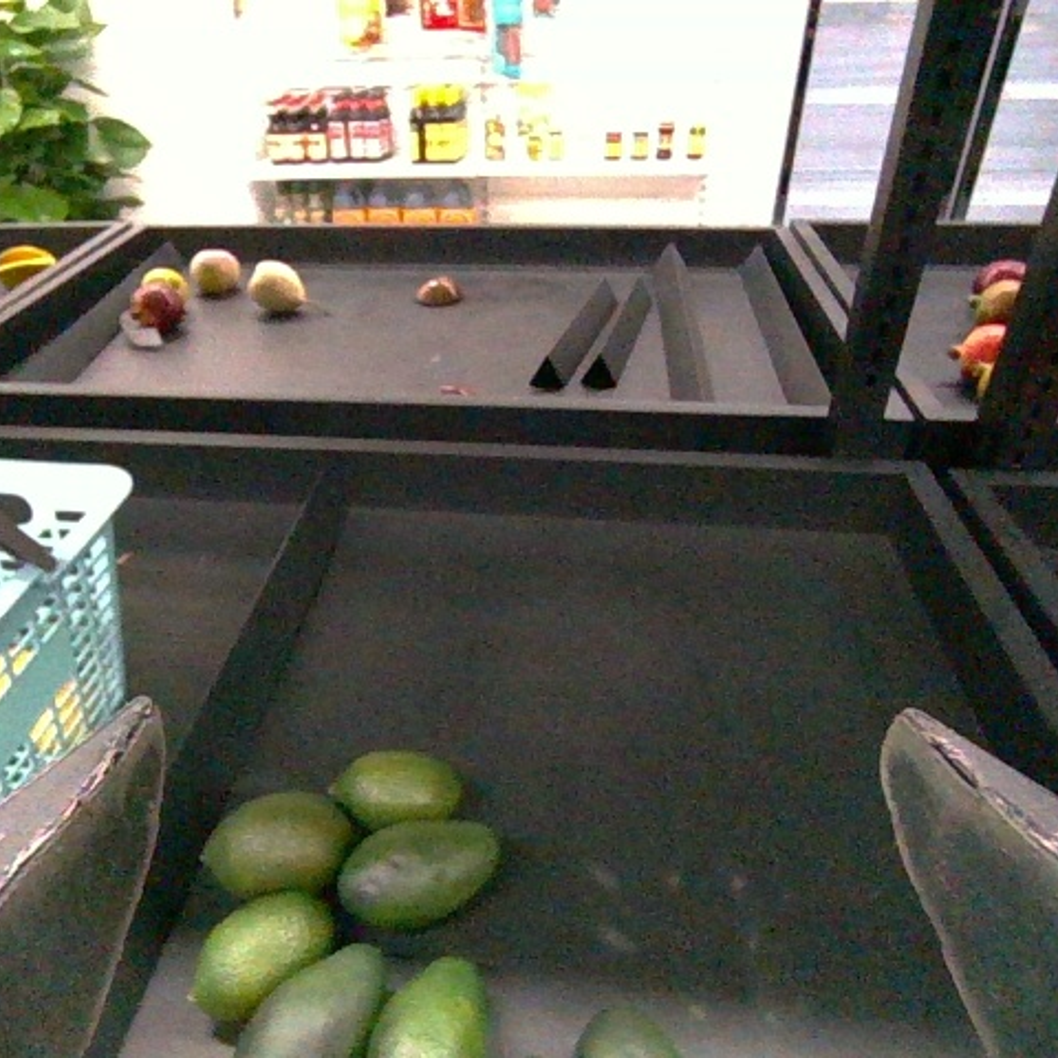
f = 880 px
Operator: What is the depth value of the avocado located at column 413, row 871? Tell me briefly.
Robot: The camera is 0.513 m from the avocado located at column 413, row 871.
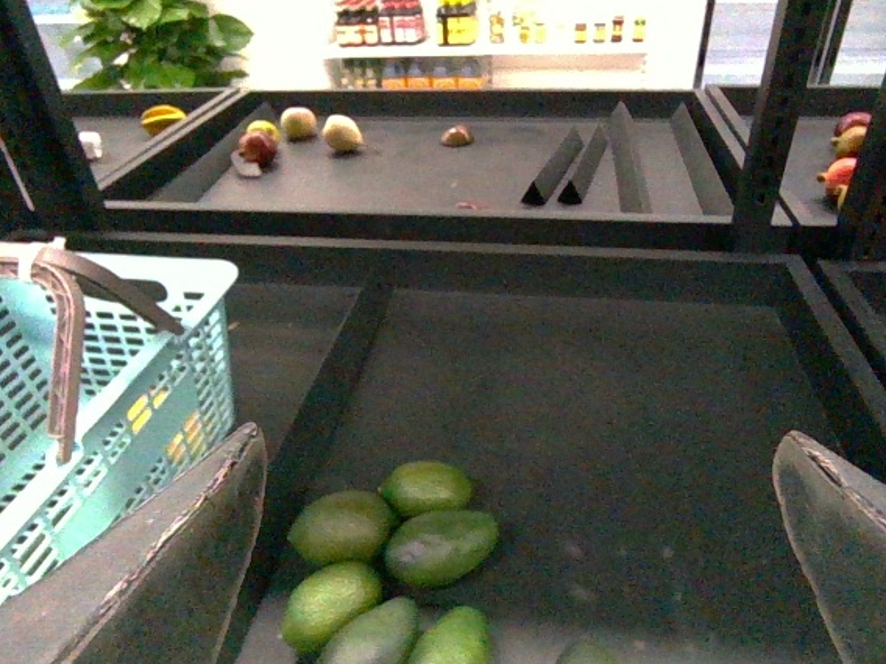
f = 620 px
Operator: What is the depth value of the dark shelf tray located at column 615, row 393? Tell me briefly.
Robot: The camera is 0.730 m from the dark shelf tray located at column 615, row 393.
